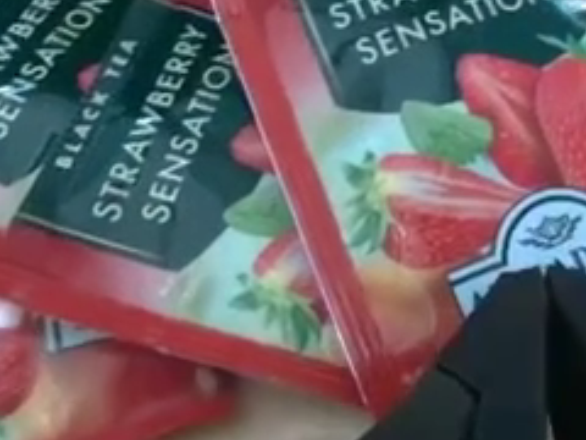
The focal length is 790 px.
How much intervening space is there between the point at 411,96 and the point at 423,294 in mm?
30

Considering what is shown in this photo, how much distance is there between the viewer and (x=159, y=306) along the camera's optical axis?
11.6 centimetres

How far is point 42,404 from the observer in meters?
0.117

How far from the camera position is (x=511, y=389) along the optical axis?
69mm

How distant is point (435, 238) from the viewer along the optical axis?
0.110 meters

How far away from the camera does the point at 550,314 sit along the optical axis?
0.288ft

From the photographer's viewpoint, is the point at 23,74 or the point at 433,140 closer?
the point at 433,140

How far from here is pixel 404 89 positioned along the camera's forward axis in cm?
11.7

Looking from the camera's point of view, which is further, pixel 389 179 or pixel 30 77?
pixel 30 77

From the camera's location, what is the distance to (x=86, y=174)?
0.412ft

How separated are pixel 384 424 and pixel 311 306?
0.153 feet

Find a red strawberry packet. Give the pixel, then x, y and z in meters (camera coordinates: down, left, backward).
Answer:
[504, 106], at (-0.017, -0.032, -0.116)

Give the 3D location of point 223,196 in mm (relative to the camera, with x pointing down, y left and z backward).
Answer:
(-4, 9, -120)

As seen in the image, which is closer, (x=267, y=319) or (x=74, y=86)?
(x=267, y=319)

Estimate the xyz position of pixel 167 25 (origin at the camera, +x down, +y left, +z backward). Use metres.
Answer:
(-0.033, 0.020, -0.137)

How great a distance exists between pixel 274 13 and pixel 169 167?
2.9 cm

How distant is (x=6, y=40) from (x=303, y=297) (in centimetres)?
6.8

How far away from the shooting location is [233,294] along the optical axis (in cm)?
11.5
